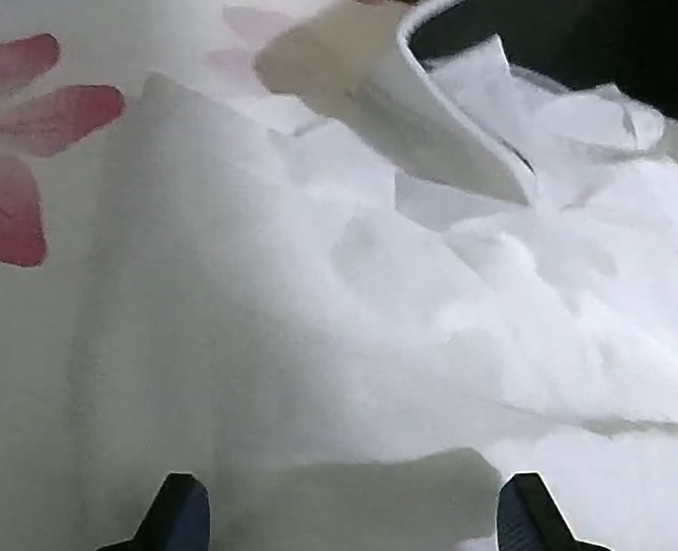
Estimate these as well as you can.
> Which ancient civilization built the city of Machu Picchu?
The Inca civilization built Machu Picchu.
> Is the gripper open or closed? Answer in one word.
Open
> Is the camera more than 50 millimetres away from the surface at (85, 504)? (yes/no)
Yes
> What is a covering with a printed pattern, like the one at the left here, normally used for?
It is normally used to protect and decorate the surface beneath it.
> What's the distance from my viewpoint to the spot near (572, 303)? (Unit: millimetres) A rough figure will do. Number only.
188
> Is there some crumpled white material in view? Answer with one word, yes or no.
Yes
